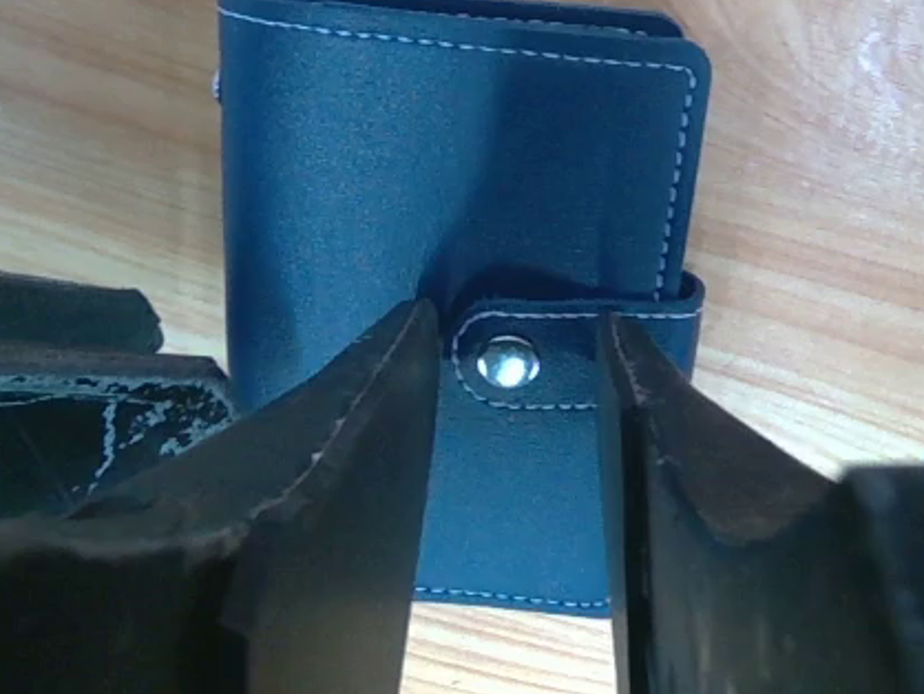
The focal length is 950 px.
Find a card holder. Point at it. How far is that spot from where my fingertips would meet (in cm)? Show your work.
Where the fingertips would meet: at (511, 328), depth ~ 14.9 cm
Card holder: at (465, 131), depth ~ 14.2 cm
Ahead = object depth - fingertip depth = 14.2 - 14.9 = -0.7 cm
Right of the fingertips ~ -0.7 cm
Down from the fingertips ~ -3.0 cm
Distance = sqrt(ahead**2 + right**2 + down**2) = sqrt((-0.7)**2 + (-0.7)**2 + (-3.0)**2) = 3.2 cm
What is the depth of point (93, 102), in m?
0.17
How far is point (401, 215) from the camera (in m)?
0.15
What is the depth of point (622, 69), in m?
0.14
